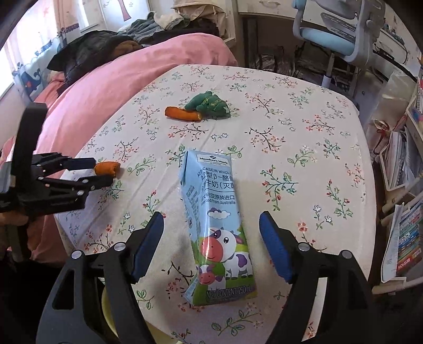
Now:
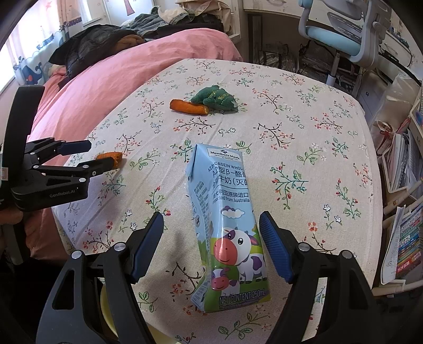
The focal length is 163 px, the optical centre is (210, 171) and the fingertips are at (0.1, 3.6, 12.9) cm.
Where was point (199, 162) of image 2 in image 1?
[190, 167]
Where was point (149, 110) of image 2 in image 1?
[145, 117]
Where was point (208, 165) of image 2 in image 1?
[197, 171]
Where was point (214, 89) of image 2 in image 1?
[207, 96]
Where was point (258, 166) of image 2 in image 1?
[249, 169]
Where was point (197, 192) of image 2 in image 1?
[188, 195]
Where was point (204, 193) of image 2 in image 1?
[194, 196]
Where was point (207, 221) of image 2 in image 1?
[198, 223]
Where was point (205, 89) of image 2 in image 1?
[199, 95]
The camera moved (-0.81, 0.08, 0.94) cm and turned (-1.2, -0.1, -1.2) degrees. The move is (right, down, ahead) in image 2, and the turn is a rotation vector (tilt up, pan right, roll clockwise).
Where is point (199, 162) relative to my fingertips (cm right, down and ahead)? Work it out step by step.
In image 1: (190, 167)
Lens distortion: small
With the camera's turn undone = (190, 167) rotated by (1.2, 0.1, 1.2) degrees = (190, 163)
Disparity in x = 190 - 199 = -9 px, too small to triangulate
Depth ~ 12.7 cm
Right of the camera = (x - centre x) * depth / focal length = (199 - 210) * 12.7 / 163 = -0.9 cm
Down from the camera = (y - centre y) * depth / focal length = (162 - 171) * 12.7 / 163 = -0.7 cm
Offset = (right, down, depth) - fingertips = (-0.9, -0.7, 12.7) - (0.1, 3.6, 12.9) = (-1.0, -4.3, -0.2) cm
Would closing now pinch that exact spot? no
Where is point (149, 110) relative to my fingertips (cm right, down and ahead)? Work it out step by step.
In image 1: (145, 117)
Lens distortion: too large to triangulate
Depth ~ 26.2 cm
Right of the camera ~ -11.0 cm
Down from the camera ~ -11.0 cm
Offset = (right, down, depth) - fingertips = (-11.0, -11.0, 26.2) - (0.1, 3.6, 12.9) = (-11.1, -14.6, 13.3) cm
Would closing now pinch that exact spot? no
